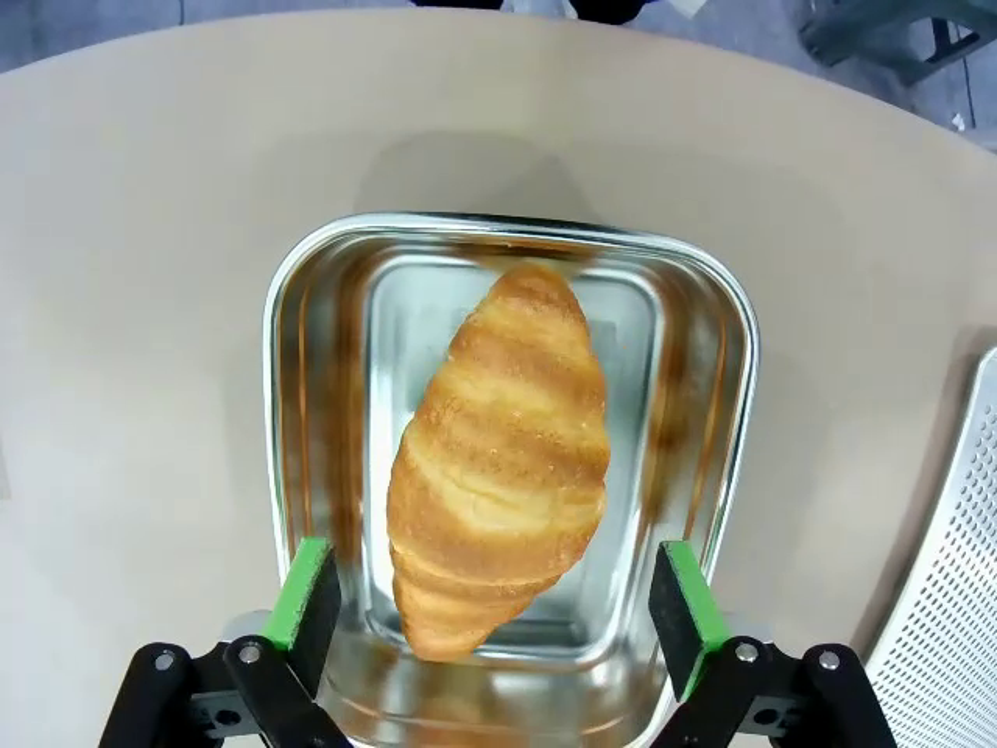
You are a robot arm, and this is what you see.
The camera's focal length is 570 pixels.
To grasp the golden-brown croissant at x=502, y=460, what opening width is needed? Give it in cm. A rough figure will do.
Looks like 7 cm.
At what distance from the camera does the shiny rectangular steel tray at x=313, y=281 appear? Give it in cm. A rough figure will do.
Somewhere near 15 cm.
